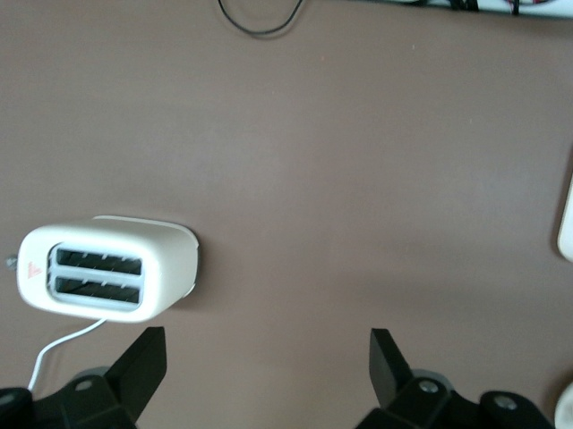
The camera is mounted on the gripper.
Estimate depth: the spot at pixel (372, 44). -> around 59.9 centimetres
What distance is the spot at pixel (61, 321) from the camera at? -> around 67.4 centimetres
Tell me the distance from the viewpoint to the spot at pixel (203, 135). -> around 63.1 centimetres
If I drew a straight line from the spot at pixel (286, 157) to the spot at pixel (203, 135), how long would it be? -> around 15.6 centimetres
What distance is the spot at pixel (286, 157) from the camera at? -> around 62.3 centimetres
